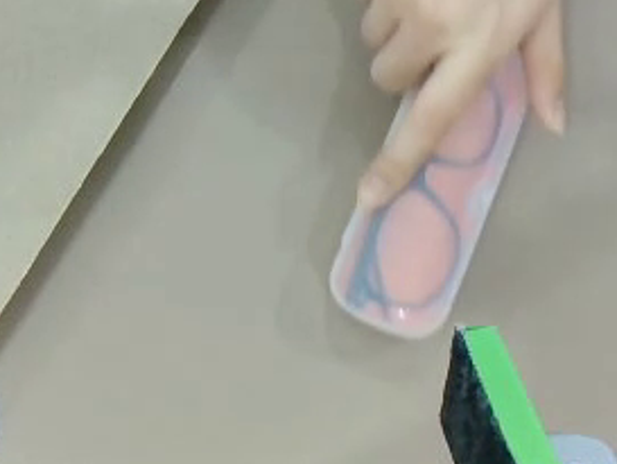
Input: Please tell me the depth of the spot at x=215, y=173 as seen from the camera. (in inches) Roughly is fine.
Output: 16
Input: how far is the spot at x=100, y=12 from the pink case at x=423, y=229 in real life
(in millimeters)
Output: 190
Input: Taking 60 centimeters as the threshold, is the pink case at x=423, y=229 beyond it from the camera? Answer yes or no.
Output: no
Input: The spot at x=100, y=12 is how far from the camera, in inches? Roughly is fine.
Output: 15
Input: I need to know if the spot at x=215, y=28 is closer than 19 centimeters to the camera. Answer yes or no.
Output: no
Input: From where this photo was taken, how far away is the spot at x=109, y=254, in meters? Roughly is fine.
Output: 0.40
